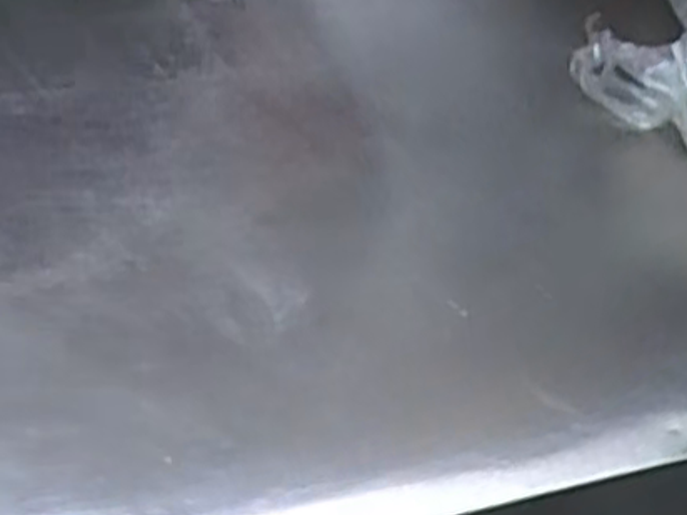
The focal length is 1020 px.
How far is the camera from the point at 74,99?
49.6cm

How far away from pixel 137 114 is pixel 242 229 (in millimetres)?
92

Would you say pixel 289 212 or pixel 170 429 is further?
pixel 289 212

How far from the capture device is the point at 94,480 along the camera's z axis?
333mm

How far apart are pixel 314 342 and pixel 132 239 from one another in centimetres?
9.0

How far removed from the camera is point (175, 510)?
1.079ft

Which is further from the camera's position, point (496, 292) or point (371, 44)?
point (371, 44)

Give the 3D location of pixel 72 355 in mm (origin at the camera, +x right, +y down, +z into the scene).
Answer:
(-98, 36, 374)

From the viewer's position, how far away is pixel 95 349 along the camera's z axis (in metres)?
0.377

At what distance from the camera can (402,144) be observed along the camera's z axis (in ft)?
1.640

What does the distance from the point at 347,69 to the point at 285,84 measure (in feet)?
0.110

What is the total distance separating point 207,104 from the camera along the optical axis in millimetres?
504

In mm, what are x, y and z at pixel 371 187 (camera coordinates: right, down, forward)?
(13, -33, 477)

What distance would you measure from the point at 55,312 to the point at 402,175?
6.92 inches

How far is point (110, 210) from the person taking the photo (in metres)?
0.436

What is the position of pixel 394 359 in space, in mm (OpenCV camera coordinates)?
(19, 38, 381)

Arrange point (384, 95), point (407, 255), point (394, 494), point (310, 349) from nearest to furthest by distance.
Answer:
point (394, 494) < point (310, 349) < point (407, 255) < point (384, 95)

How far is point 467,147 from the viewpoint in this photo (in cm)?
50.9

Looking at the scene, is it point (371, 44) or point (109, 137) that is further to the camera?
point (371, 44)

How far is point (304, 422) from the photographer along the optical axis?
0.356 meters

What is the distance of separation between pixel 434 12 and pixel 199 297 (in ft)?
0.875

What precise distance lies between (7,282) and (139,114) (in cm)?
12.4

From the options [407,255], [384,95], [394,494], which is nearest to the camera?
[394,494]
